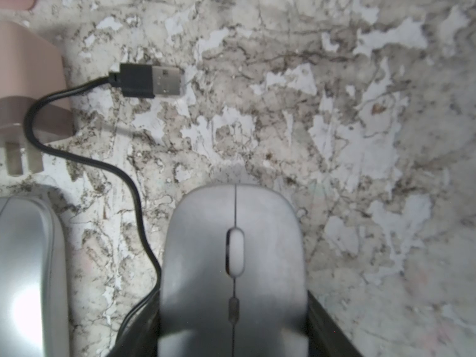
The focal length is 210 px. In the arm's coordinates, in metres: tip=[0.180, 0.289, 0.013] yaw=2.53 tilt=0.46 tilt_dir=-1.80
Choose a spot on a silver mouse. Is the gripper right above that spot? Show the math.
Silver mouse: at (10, 274)
Going straight down, the gripper lands at: (231, 293)
Gap right in the picture ~ -0.104 m
Gap up in the picture ~ 0.010 m
Picture right, in the arm's axes = (cos(yaw), sin(yaw)) = (cos(2.53), sin(2.53)) = (-0.819, 0.574)
Picture up, in the arm's axes = (-sin(yaw), cos(yaw)) = (-0.574, -0.819)
Move = gap right * picture right + gap up * picture up = -0.104 * (-0.819, 0.574) + 0.010 * (-0.574, -0.819) = (0.079, -0.068) m
New position = tip + move = (0.180, 0.289) + (0.079, -0.068) = (0.259, 0.221) m
Distance to move = sqrt(0.079**2 + (-0.068)**2) = 0.104 m
Lined up (within 0.02 m)? 0.104 >= 0.02, so no
